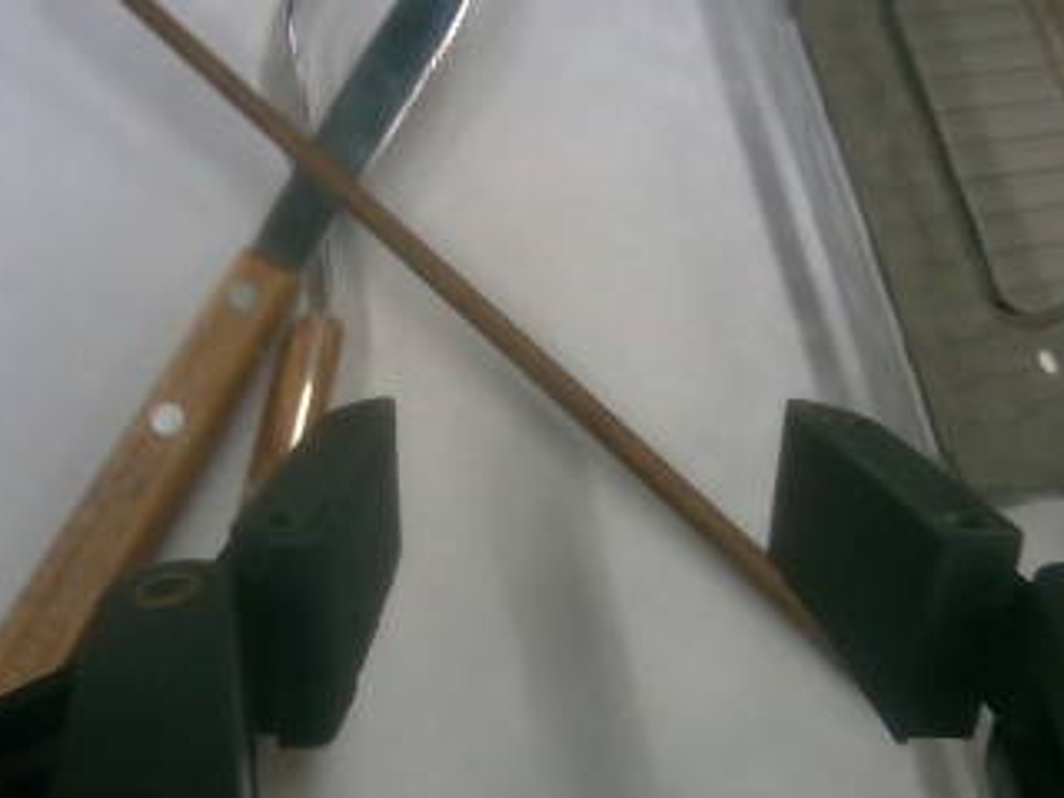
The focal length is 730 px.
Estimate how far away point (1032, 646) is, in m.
0.06
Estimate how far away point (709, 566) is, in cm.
15.7
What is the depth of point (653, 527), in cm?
15.8
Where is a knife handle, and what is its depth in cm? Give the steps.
Location: (124, 517)
Opposite edges: (100, 474), (170, 519)
Span in pixels = sqrt((170 - 100)**2 + (519 - 474)**2) = 83 px
True span ~ 1.5 cm
Distance = focal length * true span / span in pixels = 730 * 1.5 / 83 = 13.2 cm
